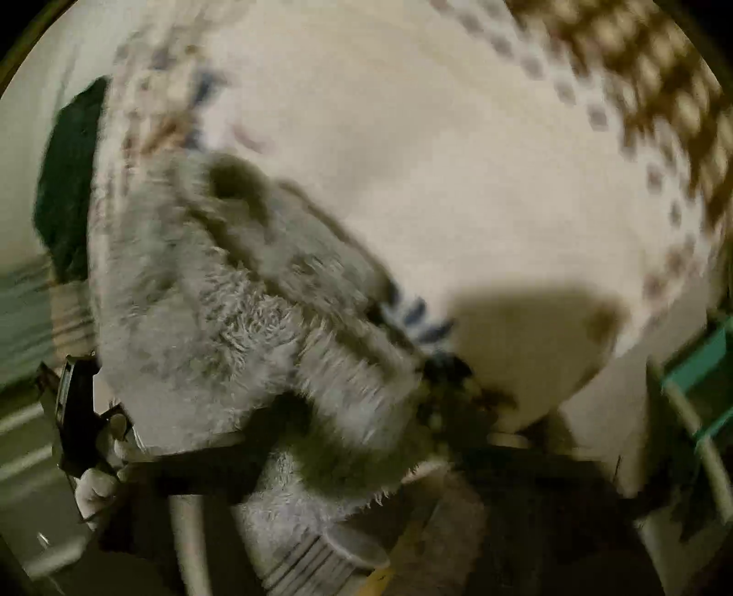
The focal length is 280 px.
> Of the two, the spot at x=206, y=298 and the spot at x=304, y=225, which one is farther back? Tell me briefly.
The spot at x=304, y=225 is deeper.
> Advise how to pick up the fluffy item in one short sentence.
Pinch a raised fold of the fabric and lift it slowly.
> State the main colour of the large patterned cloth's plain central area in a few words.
Cream or off-white.
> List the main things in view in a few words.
Fluffy fabric, patterned cloth, dark gripper parts, green-framed object.
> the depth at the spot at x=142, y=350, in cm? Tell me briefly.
The spot at x=142, y=350 sits about 9.4 cm away.
